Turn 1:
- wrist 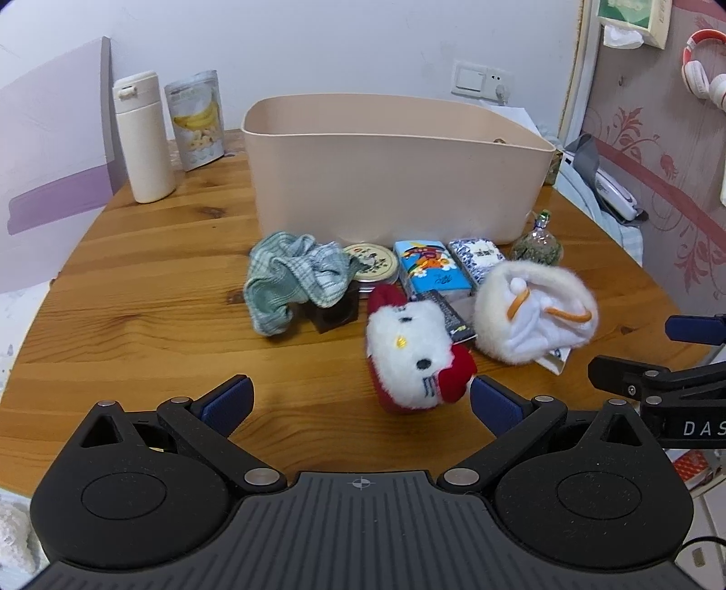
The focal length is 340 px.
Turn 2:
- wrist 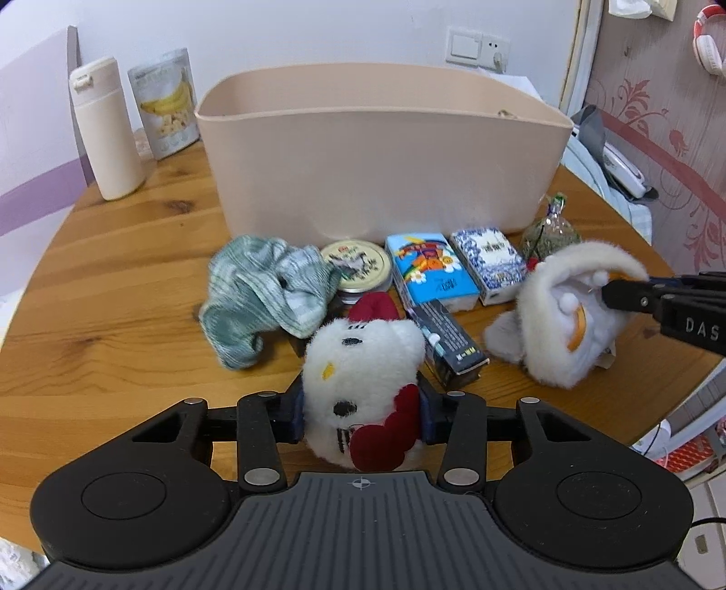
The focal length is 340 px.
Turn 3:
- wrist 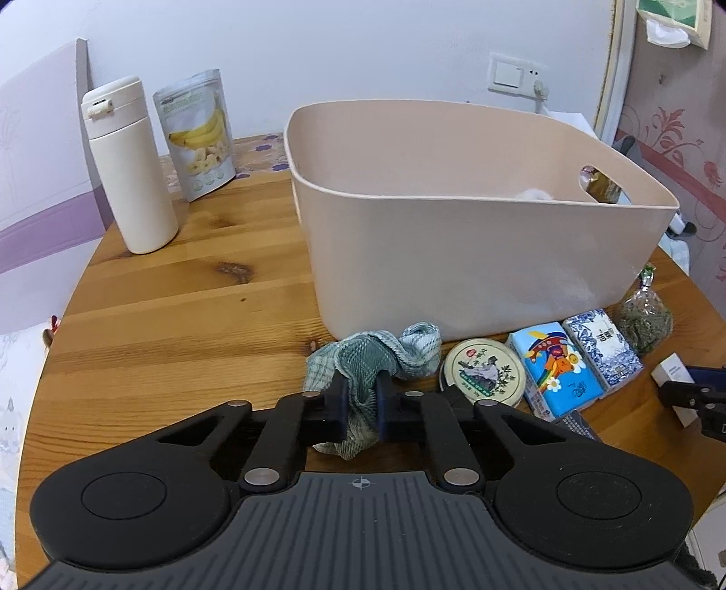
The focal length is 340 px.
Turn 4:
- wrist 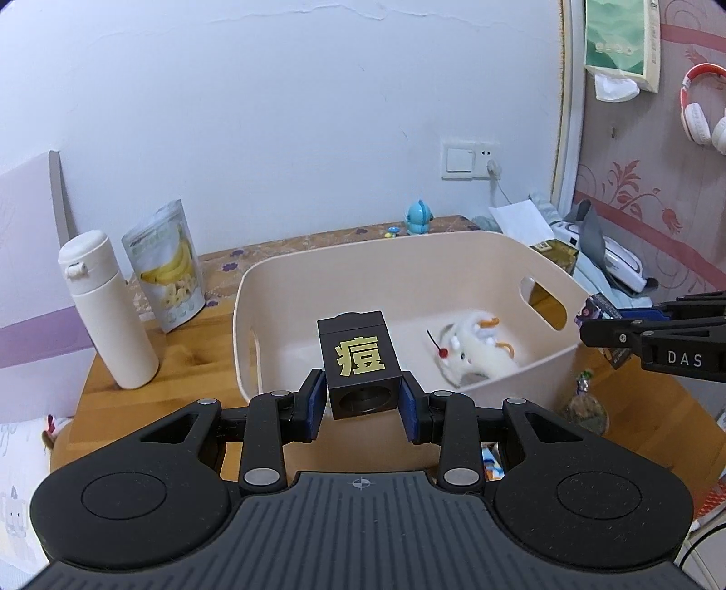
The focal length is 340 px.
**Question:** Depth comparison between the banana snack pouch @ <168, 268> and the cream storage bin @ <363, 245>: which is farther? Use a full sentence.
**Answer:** Given the banana snack pouch @ <168, 268> and the cream storage bin @ <363, 245>, the farther one from the lens is the banana snack pouch.

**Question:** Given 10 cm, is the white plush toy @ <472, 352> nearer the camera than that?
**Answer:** no

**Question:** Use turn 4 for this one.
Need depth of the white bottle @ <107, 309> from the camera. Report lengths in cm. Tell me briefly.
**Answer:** The camera depth at the white bottle @ <107, 309> is 27.0 cm.

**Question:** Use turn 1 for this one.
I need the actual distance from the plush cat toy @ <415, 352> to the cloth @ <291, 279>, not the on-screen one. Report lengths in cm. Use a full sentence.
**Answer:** In the real scene, the plush cat toy @ <415, 352> and the cloth @ <291, 279> are separated by 8.6 cm, point to point.

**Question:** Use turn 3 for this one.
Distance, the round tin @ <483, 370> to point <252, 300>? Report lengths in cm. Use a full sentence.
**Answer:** Measured point to point, the round tin @ <483, 370> and point <252, 300> are 17.6 cm apart.

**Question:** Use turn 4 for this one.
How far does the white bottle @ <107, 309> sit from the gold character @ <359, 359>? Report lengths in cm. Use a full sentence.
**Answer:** A string stretched from the gold character @ <359, 359> to the white bottle @ <107, 309> would measure 28.6 cm.

